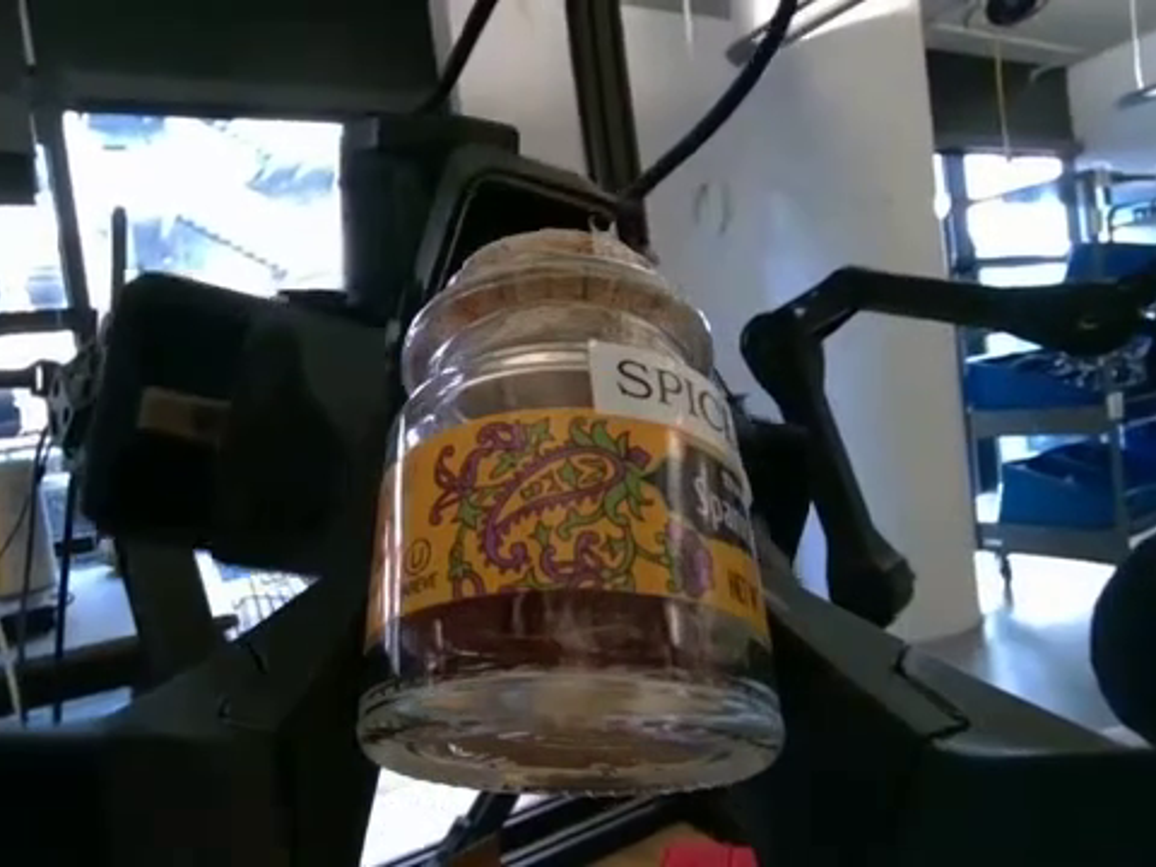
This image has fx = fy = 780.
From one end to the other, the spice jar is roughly 62 mm.
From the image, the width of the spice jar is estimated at 38 mm.
